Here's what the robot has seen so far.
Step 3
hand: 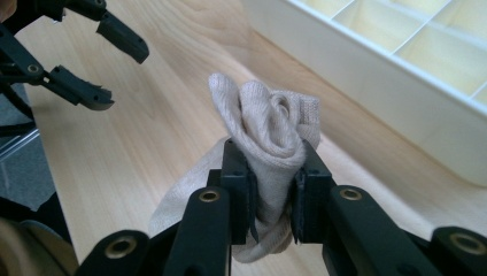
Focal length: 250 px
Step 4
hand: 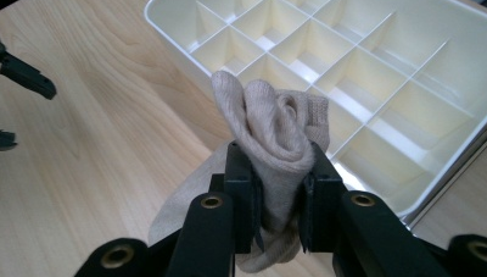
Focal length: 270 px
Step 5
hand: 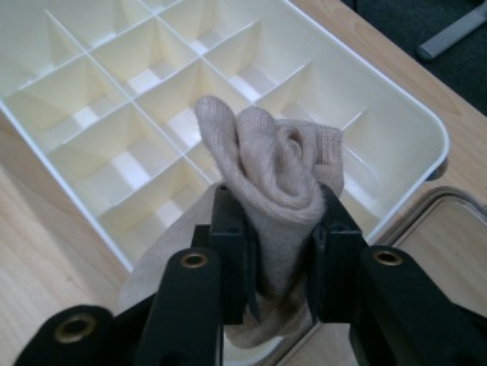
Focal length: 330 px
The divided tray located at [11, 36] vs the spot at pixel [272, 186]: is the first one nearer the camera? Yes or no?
no
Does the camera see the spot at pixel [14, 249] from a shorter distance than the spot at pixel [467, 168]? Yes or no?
yes
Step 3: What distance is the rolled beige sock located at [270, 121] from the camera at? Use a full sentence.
In camera coordinates, the rolled beige sock located at [270, 121] has a depth of 86 mm.
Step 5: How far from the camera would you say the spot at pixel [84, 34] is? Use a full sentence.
The estimated depth of the spot at pixel [84, 34] from the camera is 295 mm.
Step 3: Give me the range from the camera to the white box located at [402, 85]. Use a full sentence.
The range from the camera to the white box located at [402, 85] is 157 mm.
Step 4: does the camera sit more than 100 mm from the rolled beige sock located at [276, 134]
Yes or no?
no
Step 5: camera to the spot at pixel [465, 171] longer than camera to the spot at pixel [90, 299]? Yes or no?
yes
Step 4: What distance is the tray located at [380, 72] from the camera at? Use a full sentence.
Judging by eye, the tray located at [380, 72] is 252 mm from the camera.
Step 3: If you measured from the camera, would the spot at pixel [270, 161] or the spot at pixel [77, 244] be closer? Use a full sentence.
Between the spot at pixel [270, 161] and the spot at pixel [77, 244], the one more in the foreground is the spot at pixel [270, 161].
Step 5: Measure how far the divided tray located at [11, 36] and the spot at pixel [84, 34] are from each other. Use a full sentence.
A string stretched from the divided tray located at [11, 36] to the spot at pixel [84, 34] would measure 59 mm.
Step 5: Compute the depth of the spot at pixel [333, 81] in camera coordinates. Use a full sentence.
The photo places the spot at pixel [333, 81] at a depth of 253 mm.
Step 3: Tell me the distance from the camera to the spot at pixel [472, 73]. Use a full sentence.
In camera coordinates, the spot at pixel [472, 73] has a depth of 187 mm.
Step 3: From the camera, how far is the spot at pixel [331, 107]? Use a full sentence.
The photo places the spot at pixel [331, 107] at a depth of 228 mm.
